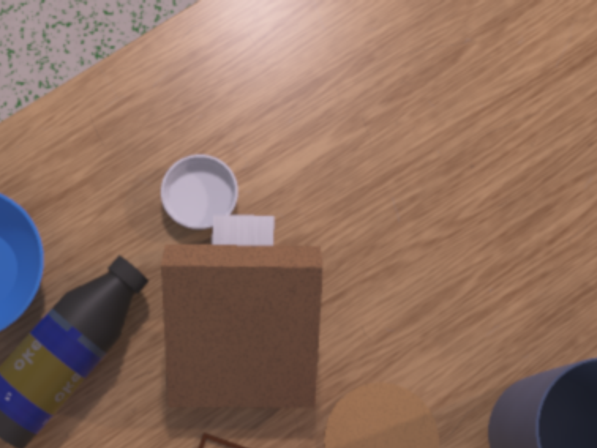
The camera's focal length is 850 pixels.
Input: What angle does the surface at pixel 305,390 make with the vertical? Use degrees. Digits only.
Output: 50
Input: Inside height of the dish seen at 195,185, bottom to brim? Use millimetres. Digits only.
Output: 12
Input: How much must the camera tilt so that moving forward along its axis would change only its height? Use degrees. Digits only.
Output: 15
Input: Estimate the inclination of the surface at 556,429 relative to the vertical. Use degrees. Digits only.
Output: 90
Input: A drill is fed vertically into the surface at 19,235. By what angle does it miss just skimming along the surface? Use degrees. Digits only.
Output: 43
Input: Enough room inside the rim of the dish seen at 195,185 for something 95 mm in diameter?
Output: No
